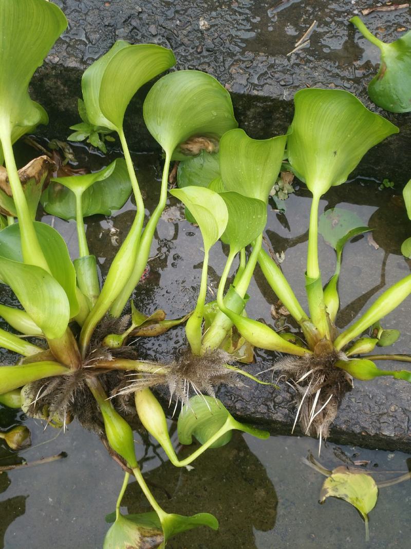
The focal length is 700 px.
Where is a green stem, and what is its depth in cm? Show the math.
Location: (117, 263)
Endpoints: (83, 357), (123, 133)
Size in the image = sqrt((123 - 83)**2 + (357 - 133)**2) = 228 px
True size ~ 16.8 cm
Depth = focal length * true size / size in the image = 700 * 16.8 / 228 = 51.6 cm
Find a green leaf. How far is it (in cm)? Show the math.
Location: (332, 136)
Endpoints: (302, 175), (358, 100)
Size in the image = sqrt((358 - 302)**2 + (175 - 100)**2) = 94 px
True size ~ 6.7 cm
Depth = focal length * true size / size in the image = 700 * 6.7 / 94 = 49.9 cm
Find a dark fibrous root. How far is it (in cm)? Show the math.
Location: (185, 375)
Endpoints: (112, 393), (236, 372)
Size in the image = sqrt((236 - 112)**2 + (393 - 372)**2) = 126 px
True size ~ 9.0 cm
Depth = focal length * true size / size in the image = 700 * 9.0 / 126 = 50.0 cm
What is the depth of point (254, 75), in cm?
54.9
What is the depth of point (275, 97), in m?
0.545
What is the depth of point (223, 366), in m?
0.495
